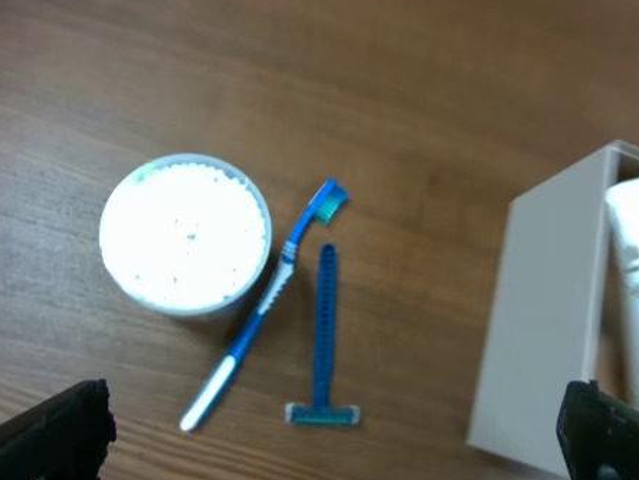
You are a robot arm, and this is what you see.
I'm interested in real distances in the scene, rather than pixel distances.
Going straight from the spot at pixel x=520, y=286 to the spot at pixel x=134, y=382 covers 0.252m.
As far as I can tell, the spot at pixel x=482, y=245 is 0.348m from the camera.
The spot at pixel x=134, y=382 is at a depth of 0.284m.
